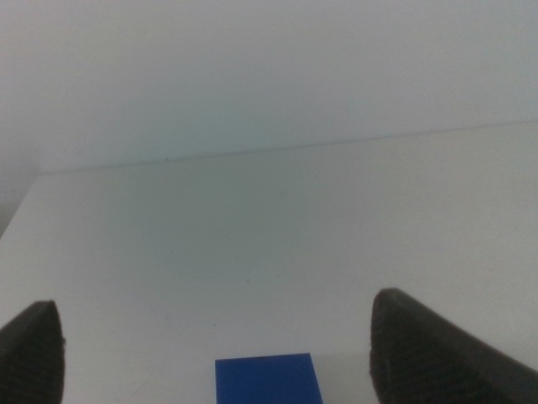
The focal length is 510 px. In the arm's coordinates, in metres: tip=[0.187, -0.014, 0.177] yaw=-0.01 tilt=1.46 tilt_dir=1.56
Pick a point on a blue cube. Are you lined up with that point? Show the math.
Blue cube: at (269, 379)
Where the gripper would land if lowered straight down: below the picture
Offset right in the picture ≈ 0.020 m
Offset up in the picture ≈ 0.094 m
Picture right, in the arm's axes = (cos(yaw), sin(yaw)) = (cos(-0.01), sin(-0.01)) = (1.000, -0.010)
Picture up, in the arm's axes = (-sin(yaw), cos(yaw)) = (0.010, 1.000)
Move = offset right · picture right + offset up · picture up = 0.020 · (1.000, -0.010) + 0.094 · (0.010, 1.000) = (0.021, 0.094) m
New position = tip + move = (0.187, -0.014) + (0.021, 0.094) = (0.208, 0.080) m
Length of the move = √(0.021² + 0.094²) = 0.096 m
Lined up (within 0.02 m)? 0.096 ≥ 0.02, so no
